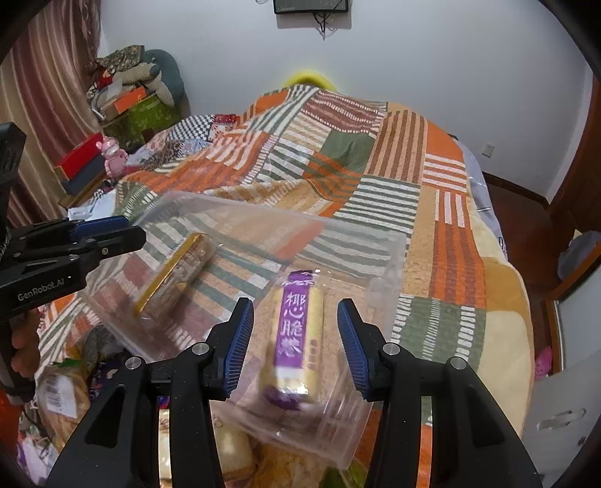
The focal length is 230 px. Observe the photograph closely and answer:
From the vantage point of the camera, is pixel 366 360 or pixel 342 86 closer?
pixel 366 360

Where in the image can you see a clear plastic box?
(391, 255)

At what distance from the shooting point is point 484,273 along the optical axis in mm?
196

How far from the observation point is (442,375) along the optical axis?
0.205 feet

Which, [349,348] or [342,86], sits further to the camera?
[342,86]

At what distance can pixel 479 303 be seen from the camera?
0.564 ft

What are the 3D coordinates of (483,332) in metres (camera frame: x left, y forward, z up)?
(-0.176, 0.151, -0.077)

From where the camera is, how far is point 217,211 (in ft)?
0.74

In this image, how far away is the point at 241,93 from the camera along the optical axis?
1.23 metres

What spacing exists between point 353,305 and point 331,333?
0.09 meters

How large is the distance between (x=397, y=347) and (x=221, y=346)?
67mm

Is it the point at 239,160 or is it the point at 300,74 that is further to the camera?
the point at 300,74

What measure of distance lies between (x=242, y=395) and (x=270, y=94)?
0.75 metres

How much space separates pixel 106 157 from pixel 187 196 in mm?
908

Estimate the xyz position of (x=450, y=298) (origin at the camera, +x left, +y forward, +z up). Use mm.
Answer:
(-155, 189, -49)

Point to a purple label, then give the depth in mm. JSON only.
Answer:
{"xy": [297, 334], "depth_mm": 160}

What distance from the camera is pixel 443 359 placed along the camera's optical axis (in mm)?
147

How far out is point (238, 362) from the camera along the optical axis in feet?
0.27

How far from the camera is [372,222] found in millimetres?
328
